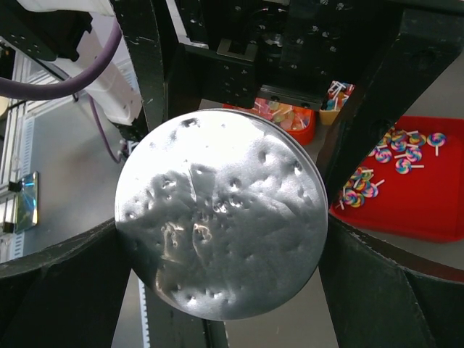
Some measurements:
The width across the lid works out to 8 centimetres.
In this photo, of the red tray and the lid, the more distant one is the red tray.
